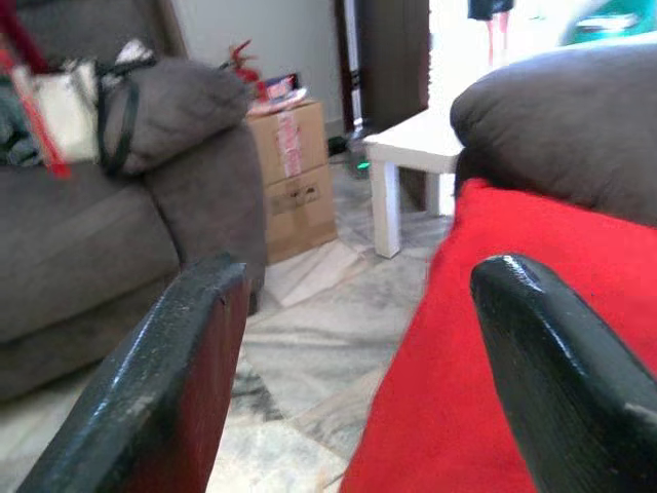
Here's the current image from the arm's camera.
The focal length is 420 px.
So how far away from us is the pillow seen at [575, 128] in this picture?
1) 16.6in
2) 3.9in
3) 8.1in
1) 16.6in

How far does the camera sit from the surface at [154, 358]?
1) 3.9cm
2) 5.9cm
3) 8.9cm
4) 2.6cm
2) 5.9cm

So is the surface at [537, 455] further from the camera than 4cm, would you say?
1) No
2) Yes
2) Yes

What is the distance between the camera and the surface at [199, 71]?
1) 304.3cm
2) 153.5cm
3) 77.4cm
3) 77.4cm

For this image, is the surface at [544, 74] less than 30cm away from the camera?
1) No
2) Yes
1) No

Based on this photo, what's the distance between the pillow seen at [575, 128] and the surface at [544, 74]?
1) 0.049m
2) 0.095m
2) 0.095m

